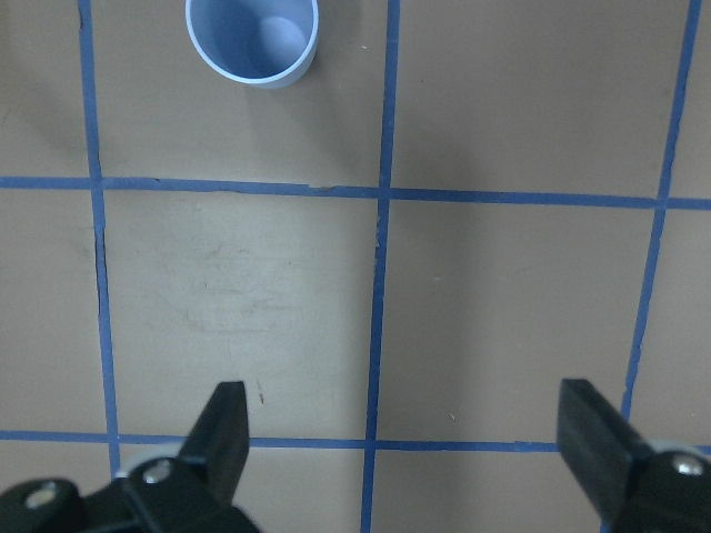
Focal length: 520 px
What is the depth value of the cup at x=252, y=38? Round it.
~16 inches
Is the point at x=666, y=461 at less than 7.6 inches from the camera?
yes
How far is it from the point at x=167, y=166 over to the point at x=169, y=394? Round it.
~8 inches
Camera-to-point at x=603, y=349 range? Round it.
~19 inches
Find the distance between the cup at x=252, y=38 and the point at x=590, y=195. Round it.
~12 inches
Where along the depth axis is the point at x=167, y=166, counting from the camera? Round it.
~17 inches
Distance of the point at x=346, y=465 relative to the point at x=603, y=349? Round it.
~10 inches
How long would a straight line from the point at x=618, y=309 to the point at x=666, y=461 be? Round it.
~16 inches
